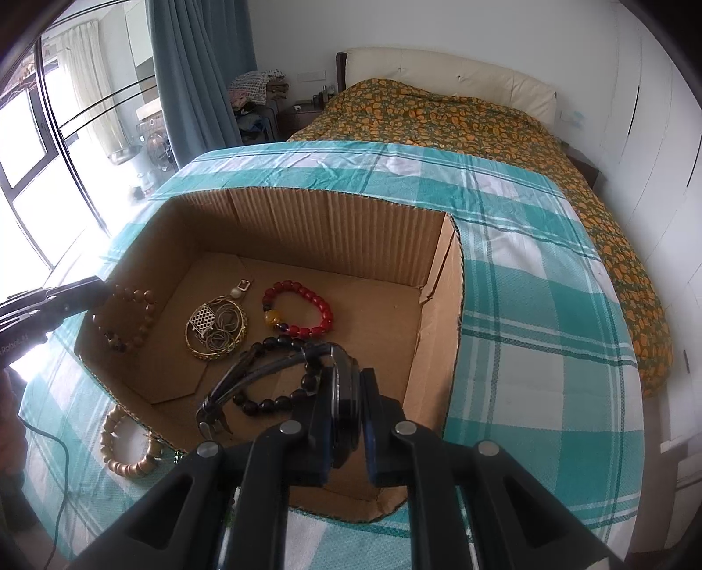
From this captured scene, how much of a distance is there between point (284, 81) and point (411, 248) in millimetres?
2454

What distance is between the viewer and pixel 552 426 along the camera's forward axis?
16.2 centimetres

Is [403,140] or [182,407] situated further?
[403,140]

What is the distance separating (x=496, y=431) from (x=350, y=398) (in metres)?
0.158

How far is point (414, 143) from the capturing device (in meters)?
1.154

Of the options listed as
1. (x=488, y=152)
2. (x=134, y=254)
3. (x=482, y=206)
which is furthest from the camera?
(x=488, y=152)

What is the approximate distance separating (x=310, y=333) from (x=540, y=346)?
8.53 inches

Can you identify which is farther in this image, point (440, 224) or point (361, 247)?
point (361, 247)

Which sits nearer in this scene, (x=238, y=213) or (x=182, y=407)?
(x=182, y=407)

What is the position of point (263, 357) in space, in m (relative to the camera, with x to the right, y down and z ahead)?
(-0.070, 0.046, 0.217)

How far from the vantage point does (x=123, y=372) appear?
205 millimetres

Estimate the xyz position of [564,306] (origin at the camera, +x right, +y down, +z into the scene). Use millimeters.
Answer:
(245, 3, 229)

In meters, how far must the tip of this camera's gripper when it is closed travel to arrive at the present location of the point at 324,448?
0.062

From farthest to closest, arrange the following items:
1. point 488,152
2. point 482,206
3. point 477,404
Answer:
1. point 488,152
2. point 482,206
3. point 477,404

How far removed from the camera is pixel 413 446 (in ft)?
0.213

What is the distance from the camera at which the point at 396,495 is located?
0.095m

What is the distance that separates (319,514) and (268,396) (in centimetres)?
12.5

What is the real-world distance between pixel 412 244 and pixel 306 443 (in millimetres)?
179

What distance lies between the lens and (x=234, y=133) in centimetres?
148.3

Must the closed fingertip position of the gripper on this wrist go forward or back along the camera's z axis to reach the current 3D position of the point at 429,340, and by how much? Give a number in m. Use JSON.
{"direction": "forward", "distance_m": 0.064}

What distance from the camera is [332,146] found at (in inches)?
19.31

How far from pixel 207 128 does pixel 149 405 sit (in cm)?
177.3

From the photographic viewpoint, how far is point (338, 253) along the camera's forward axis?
0.809ft

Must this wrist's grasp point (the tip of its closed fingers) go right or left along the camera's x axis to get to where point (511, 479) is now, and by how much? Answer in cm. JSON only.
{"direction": "right", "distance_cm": 4.1}

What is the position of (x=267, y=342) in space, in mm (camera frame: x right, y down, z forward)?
(-66, 33, 219)

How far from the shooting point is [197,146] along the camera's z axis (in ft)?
4.279

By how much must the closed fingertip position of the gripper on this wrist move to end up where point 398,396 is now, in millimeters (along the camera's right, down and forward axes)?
(38, 34, 64)
